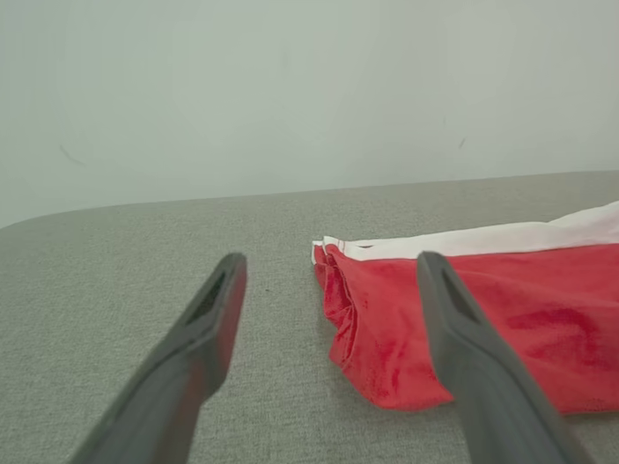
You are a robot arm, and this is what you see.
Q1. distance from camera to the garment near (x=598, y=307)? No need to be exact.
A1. 20 cm

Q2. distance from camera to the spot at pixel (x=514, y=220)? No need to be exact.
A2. 37 cm

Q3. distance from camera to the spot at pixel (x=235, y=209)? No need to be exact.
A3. 42 cm

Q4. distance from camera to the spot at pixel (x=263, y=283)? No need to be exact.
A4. 30 cm

